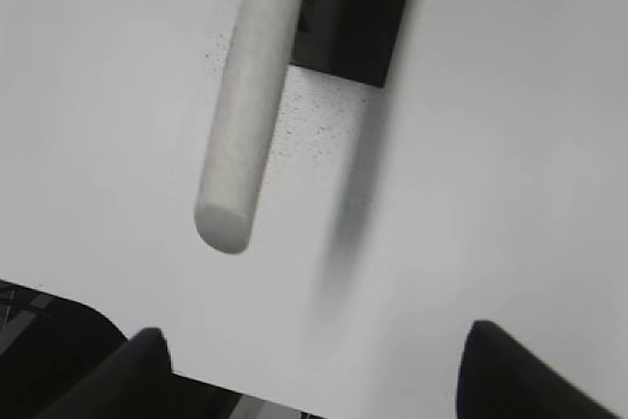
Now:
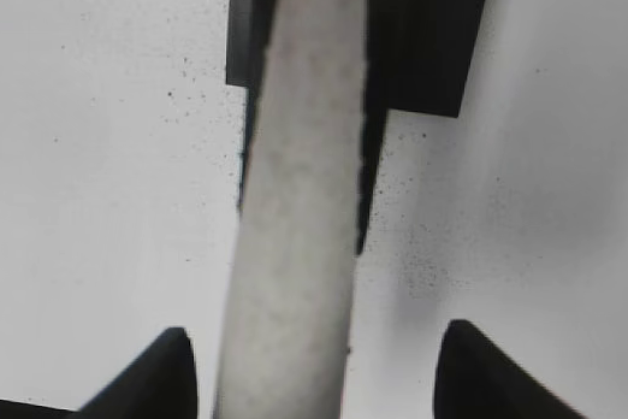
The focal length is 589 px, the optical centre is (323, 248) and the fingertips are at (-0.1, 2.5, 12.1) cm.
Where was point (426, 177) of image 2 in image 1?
[363, 129]
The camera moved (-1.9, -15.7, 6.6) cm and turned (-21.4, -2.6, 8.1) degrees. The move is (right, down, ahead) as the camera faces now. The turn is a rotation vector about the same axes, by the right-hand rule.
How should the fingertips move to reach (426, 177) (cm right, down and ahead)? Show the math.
Same point in image 1: (363, 129)
Lens distortion: small
With the camera's turn undone = (363, 129) rotated by (21.4, 2.6, -8.1) degrees = (362, -140)
Parallax in y = -140 - 177 = -317 px
Pixels from centre = -140 - 248 = -388 px
Depth = (focal length * move down - pixels from centre * move ahead) / parallax = (589 * (-15.7) - (-388) * 6.6) / (-317) = (-9247.3 - (-2560.8)) / (-317) = -6686.5 / (-317) = 21.1 cm
Right of the camera = (x - centre x) * depth / focal length = (426 - 323) * 21.1 / 589 = 3.7 cm
Down from the camera = (y - centre y) * depth / focal length = (177 - 248) * 21.1 / 589 = -2.5 cm
Offset = (right, down, depth) - fingertips = (3.7, -2.5, 21.1) - (-0.1, 2.5, 12.1) = (3.8, -5.0, 9.0) cm
Between the fingers? no
